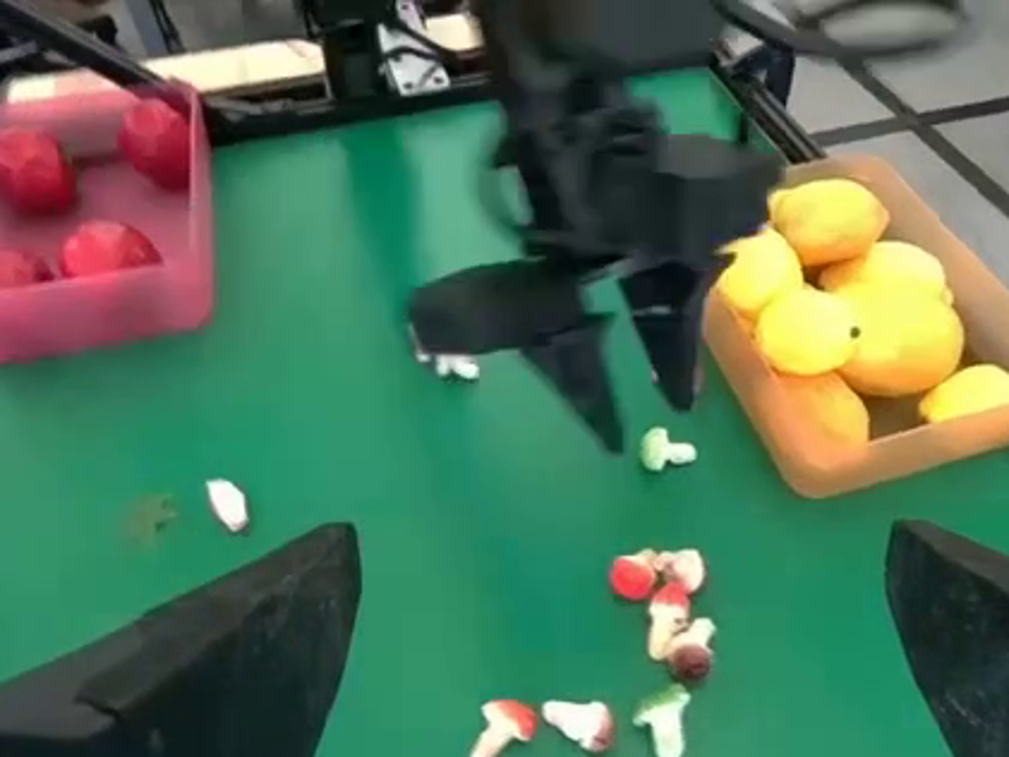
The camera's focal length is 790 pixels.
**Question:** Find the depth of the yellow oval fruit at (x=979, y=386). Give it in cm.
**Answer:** 48.7 centimetres.

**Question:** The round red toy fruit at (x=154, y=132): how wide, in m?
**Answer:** 0.063 metres.

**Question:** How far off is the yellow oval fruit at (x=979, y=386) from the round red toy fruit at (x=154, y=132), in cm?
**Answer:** 67.0 centimetres.

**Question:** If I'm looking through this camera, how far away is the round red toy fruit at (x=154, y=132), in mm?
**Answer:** 664 millimetres.

